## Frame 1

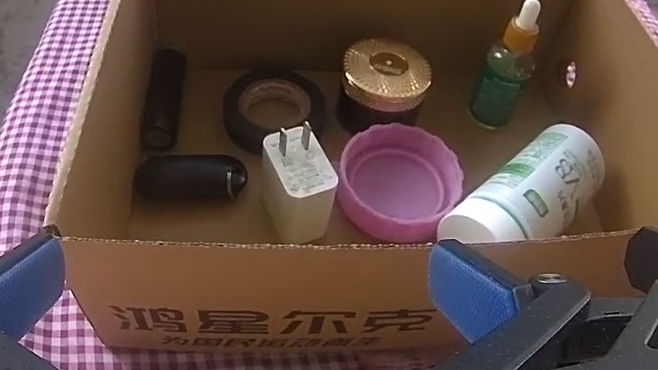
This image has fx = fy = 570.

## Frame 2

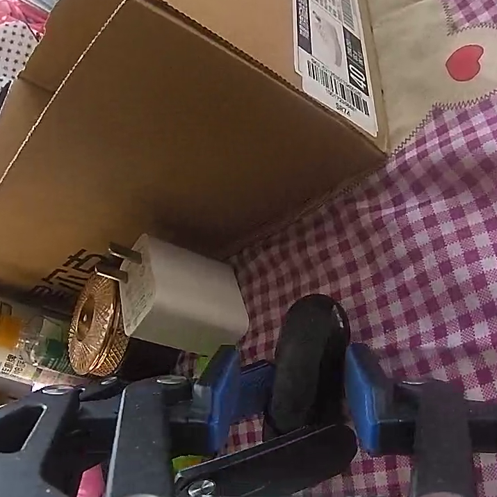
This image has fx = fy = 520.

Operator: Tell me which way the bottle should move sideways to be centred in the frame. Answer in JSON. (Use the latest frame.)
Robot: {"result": "right"}
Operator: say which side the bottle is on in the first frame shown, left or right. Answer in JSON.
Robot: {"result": "right"}
